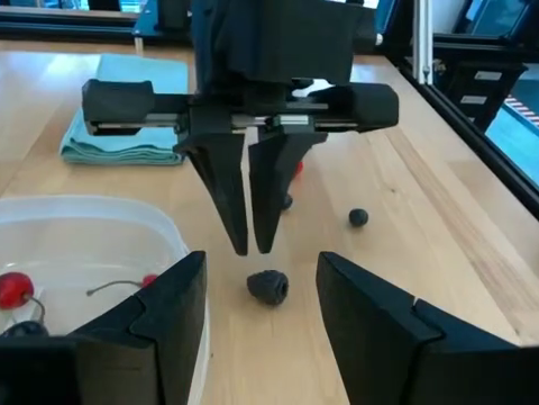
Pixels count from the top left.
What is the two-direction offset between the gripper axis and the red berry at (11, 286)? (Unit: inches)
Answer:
Left: 5.5in, then down: 2.4in
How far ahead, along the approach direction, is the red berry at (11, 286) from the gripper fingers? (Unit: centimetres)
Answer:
8.7cm
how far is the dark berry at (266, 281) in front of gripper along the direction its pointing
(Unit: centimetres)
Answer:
10.7cm
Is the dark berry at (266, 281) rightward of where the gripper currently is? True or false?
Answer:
True
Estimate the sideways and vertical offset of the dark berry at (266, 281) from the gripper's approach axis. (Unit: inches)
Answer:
Right: 0.5in, then down: 2.7in
